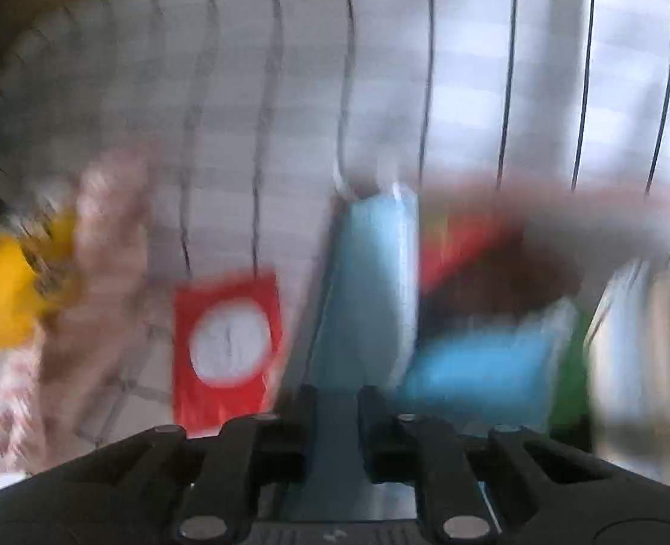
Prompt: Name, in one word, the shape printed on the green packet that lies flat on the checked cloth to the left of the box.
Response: Circle, though the packet is red, not green.

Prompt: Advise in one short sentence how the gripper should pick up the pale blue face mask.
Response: Pinch the fabric gently and avoid tugging on the ear loops.

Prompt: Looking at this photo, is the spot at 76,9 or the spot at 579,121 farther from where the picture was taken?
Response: the spot at 76,9

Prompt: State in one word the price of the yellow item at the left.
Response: Unknown

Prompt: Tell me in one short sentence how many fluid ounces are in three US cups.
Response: Three US cups hold 24 US fluid ounces.

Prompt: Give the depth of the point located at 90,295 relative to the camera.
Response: 23.9 cm

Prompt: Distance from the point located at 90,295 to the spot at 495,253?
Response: 22.4 cm

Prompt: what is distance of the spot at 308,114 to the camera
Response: 25.2 cm

